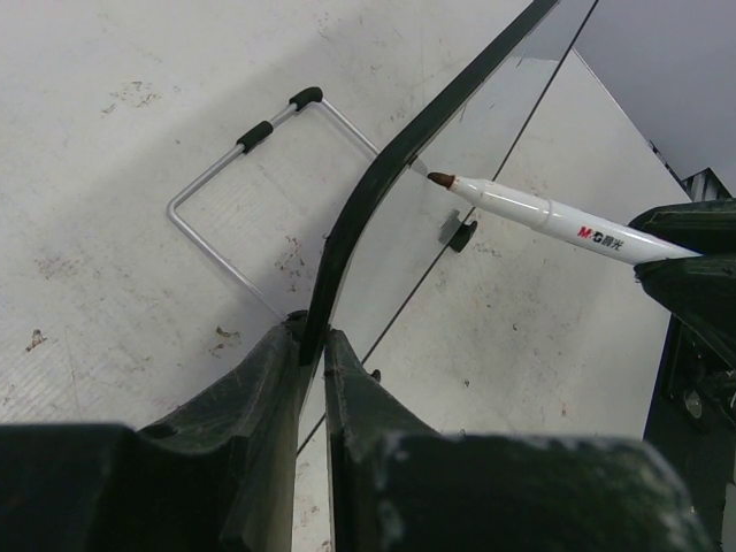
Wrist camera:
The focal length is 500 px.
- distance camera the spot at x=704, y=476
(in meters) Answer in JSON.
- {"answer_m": 0.512}
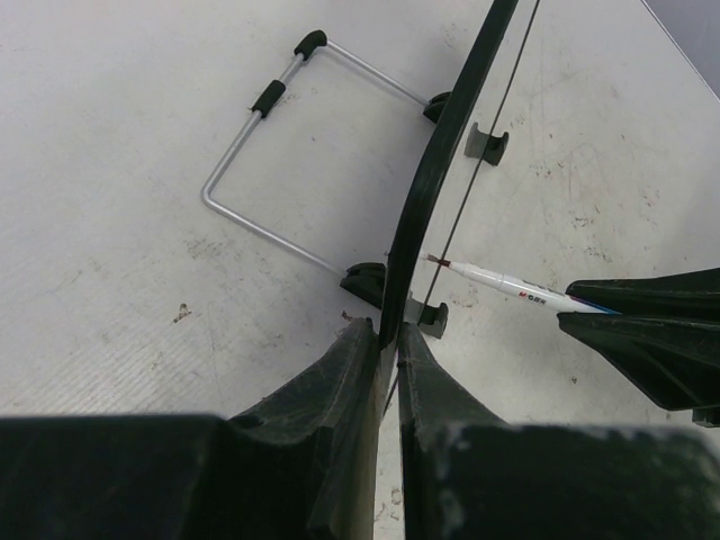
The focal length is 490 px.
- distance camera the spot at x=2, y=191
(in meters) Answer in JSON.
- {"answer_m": 0.256}
